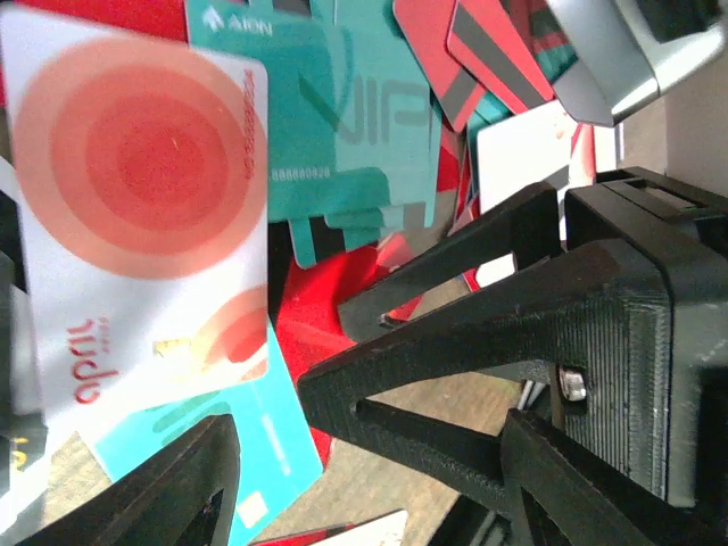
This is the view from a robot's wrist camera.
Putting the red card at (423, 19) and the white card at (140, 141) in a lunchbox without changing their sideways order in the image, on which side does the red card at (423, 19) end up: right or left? right
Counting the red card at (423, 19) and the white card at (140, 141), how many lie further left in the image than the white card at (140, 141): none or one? none
